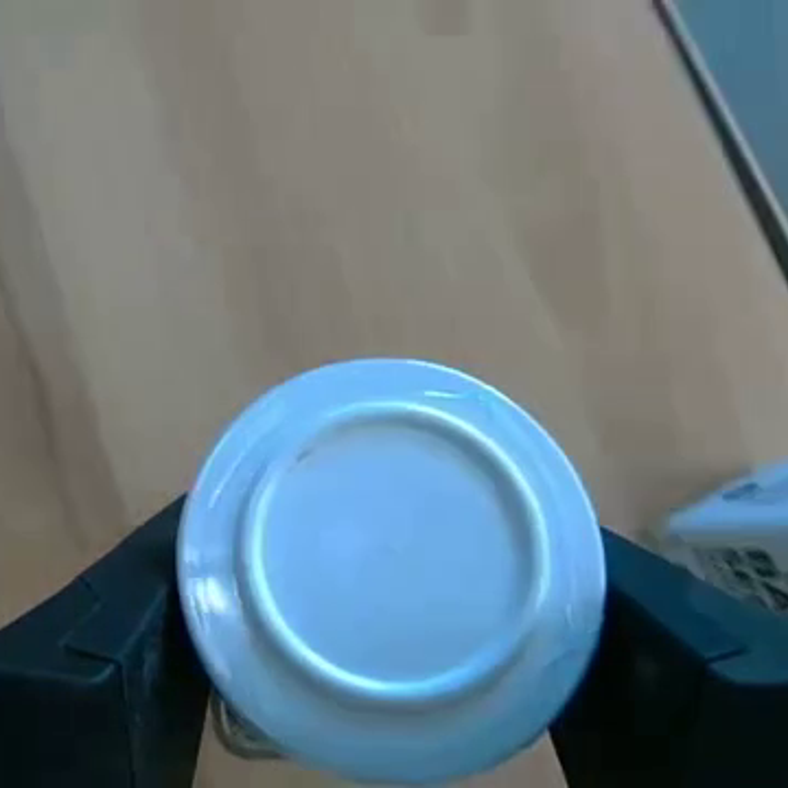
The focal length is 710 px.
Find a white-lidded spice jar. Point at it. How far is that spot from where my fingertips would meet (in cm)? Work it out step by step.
Where the fingertips would meet: pixel (365, 518), depth: about 10.9 cm
White-lidded spice jar: pixel (392, 563), depth: about 7.3 cm
Forward = object depth - fingertip depth = 7.3 - 10.9 = -3.6 cm
Right of the fingertips: about -0.1 cm
Down from the fingertips: about -0.2 cm
Distance = sqrt(forward^2 + right^2 + down^2) = sqrt((-3.6)^2 + (-0.1)^2 + (-0.2)^2) = 3.6 cm
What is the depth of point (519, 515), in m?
0.074
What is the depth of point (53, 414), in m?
0.225
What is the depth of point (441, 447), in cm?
7.6
